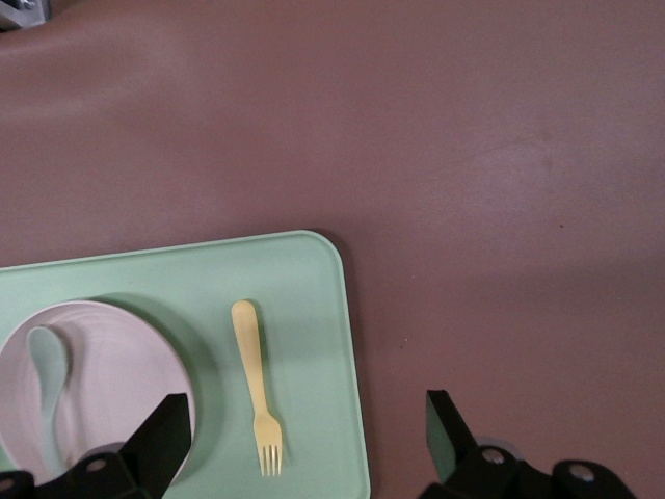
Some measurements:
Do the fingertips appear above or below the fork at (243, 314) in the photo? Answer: below
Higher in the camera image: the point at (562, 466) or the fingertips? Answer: the fingertips
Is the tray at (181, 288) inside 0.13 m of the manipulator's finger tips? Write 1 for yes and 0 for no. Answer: 0
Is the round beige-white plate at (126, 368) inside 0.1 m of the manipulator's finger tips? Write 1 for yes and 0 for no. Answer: 0
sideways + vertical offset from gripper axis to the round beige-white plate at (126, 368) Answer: left 0.181 m, down 0.073 m
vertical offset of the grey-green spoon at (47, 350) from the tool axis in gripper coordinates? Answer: down 0.055 m
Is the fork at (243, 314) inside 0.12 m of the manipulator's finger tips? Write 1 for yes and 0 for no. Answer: 0
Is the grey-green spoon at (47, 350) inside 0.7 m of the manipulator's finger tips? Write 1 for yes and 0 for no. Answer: 1
